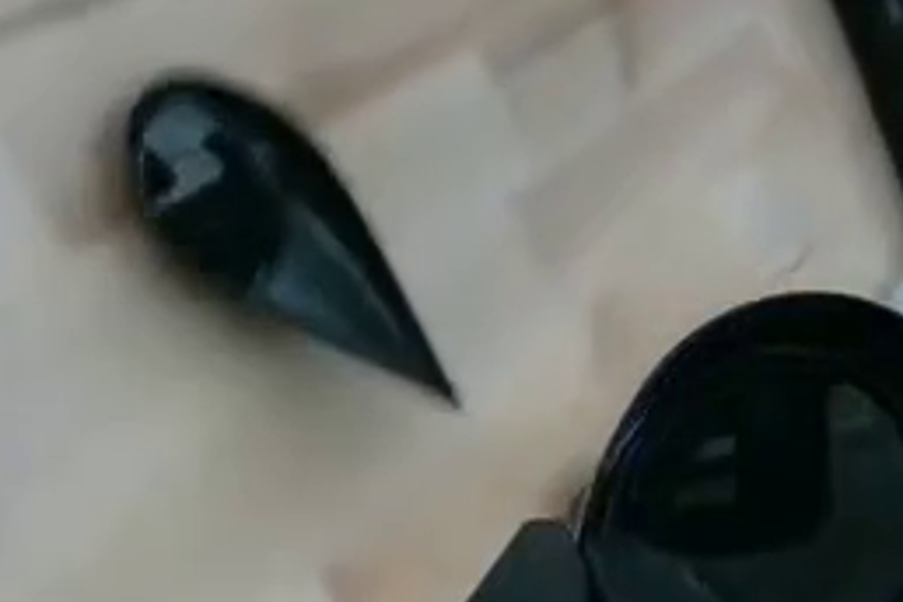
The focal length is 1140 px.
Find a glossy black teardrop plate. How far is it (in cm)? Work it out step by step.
Location: (250, 211)
Opposite edges: (129, 120), (412, 309)
Size in the image = √((412 - 129)² + (309 - 120)²) = 340 px
Physical size ≈ 7.4 cm
Depth = focal length · physical size / size in the image = 1140 · 7.4 / 340 = 24.8 cm
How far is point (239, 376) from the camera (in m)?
0.253
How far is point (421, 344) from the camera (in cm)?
26.5
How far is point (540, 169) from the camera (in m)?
0.350
